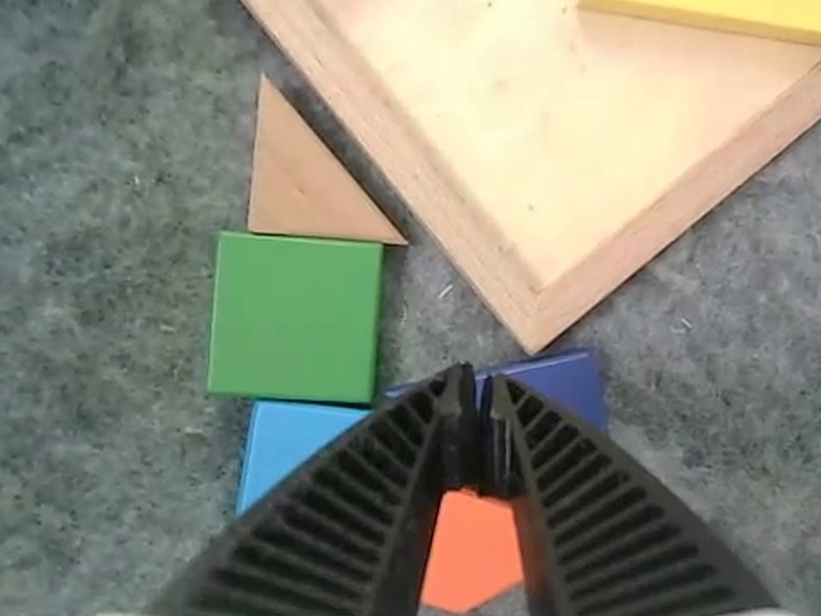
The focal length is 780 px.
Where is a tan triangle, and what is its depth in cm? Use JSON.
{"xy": [307, 178], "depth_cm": 18.3}
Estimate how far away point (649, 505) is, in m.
0.10
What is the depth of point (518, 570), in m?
0.18
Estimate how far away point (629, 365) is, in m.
0.20
